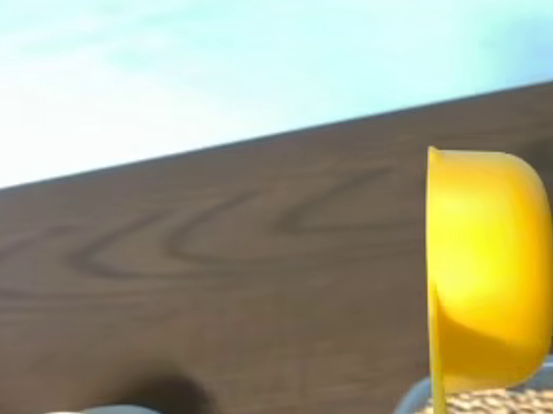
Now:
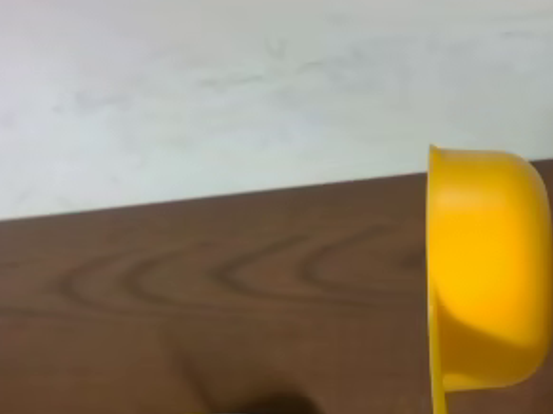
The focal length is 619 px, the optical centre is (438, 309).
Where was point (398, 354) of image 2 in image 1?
[280, 321]
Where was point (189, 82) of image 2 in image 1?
[6, 47]
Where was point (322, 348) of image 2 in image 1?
[199, 325]
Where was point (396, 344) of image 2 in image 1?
[277, 311]
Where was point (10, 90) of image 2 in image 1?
out of view
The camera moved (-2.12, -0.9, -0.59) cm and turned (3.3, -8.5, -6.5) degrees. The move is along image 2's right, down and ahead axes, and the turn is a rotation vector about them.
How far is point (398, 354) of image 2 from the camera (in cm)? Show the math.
Match in image 1: (280, 321)
Lens distortion: small
With the camera's turn undone = (280, 321) rotated by (-3.3, 8.5, 6.5) degrees = (372, 344)
Disparity in x = 372 - 398 = -26 px
Pixels from centre = 372 - 438 = -66 px
Depth = (focal length * move right - pixels from centre * move ahead) / disparity = (619 * (-2.12) - (-66) * (-0.59)) / (-26) = (-1312.28 - 38.94) / (-26) = -1351.22 / (-26) = 52.0 cm
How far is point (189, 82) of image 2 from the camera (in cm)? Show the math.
Match in image 1: (6, 47)
Lens distortion: too large to triangulate
Estimated depth: about 54.2 cm
